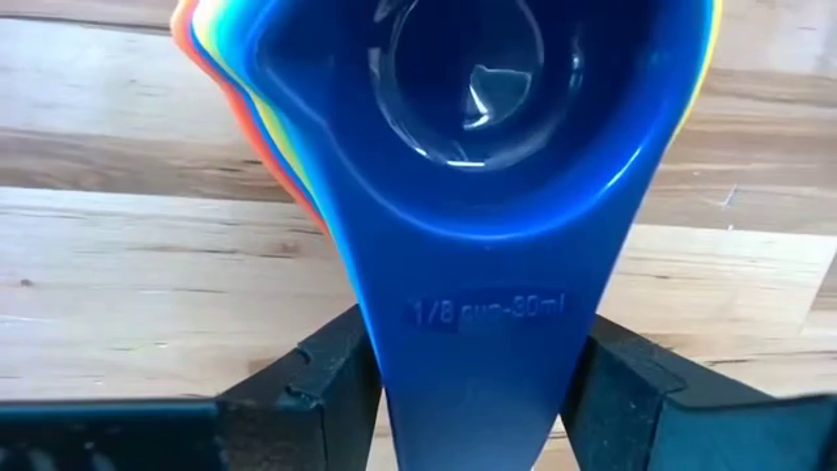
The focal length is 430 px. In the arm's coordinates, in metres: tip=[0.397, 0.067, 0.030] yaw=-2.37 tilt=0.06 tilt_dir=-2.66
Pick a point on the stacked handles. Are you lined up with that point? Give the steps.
Stacked handles: at (483, 353)
Going straight down, the gripper lands at: (467, 308)
Error right in the image ≈ -0.002 m
Error up in the image ≈ 0.011 m, ignoring height (the point only appears below the landing spot because of the viewpoint)
Image right, in the arm's axes = (cos(yaw), sin(yaw)) = (cos(-2.37), sin(-2.37)) = (-0.717, -0.697)
Image up, in the arm's axes = (-sin(yaw), cos(yaw)) = (0.697, -0.717)
Move = error right × image right + error up × image up = -0.002 × (-0.717, -0.697) + 0.011 × (0.697, -0.717) = (0.009, -0.006) m
Goal = tip + move = (0.397, 0.067) + (0.009, -0.006) = (0.406, 0.061) m
Distance to move = √(0.009² + (-0.006)²) = 0.011 m
Lined up (within 0.02 m)? 0.011 < 0.02, so yes
